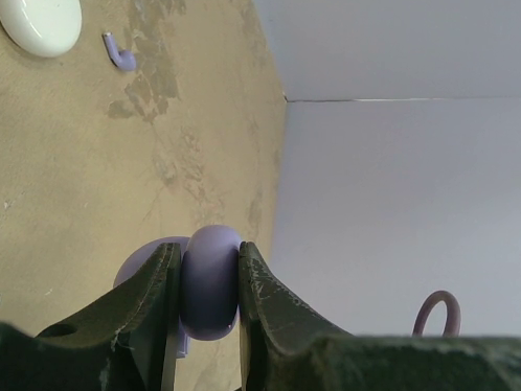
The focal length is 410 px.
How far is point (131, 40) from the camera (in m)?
0.31
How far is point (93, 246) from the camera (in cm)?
28.0
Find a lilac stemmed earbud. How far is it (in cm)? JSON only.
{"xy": [122, 58], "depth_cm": 29.1}
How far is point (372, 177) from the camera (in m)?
0.84
